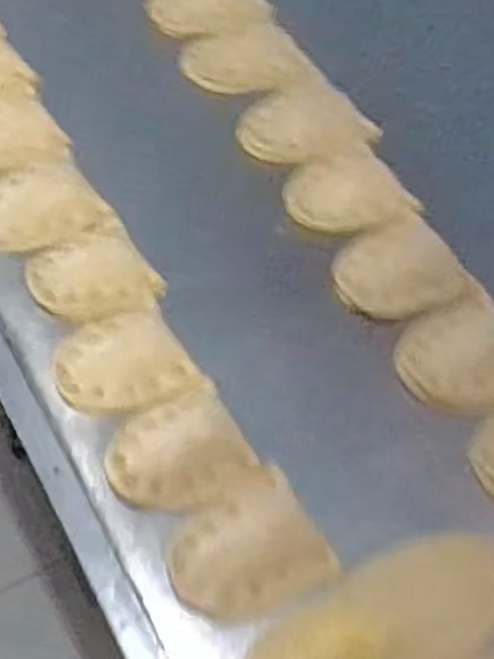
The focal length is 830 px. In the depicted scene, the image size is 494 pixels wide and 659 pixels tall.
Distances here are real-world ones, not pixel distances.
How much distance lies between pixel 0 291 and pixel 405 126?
71.7cm

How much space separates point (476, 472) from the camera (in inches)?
25.68

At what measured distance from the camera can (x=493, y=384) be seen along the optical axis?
683 millimetres

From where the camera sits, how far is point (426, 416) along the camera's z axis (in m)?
0.674

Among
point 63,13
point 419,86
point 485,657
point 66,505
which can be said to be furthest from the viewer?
point 419,86

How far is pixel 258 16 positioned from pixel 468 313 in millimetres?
397

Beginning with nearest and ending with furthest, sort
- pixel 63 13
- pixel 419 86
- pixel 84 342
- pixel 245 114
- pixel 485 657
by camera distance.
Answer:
pixel 485 657 < pixel 84 342 < pixel 245 114 < pixel 63 13 < pixel 419 86

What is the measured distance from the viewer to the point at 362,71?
1.249 m

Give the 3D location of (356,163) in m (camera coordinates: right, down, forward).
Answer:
(0.098, -0.149, 0.791)

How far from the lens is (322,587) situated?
0.574 metres

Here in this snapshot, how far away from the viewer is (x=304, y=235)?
755 mm

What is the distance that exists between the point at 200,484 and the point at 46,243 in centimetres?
26.8

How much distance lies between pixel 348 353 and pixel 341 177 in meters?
0.177

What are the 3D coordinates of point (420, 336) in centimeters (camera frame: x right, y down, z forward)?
(14.3, 0.8, 71.1)

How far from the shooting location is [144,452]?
24.34 inches

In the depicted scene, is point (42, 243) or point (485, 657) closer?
point (485, 657)

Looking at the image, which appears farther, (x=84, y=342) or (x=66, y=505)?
(x=84, y=342)

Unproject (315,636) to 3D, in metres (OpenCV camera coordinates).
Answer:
(0.047, 0.211, 0.559)

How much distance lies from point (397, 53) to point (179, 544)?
0.859 m

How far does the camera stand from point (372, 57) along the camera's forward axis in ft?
4.058

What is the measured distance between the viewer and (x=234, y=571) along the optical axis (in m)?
0.580

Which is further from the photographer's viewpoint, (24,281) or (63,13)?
(63,13)

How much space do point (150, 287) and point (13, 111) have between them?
0.796 feet
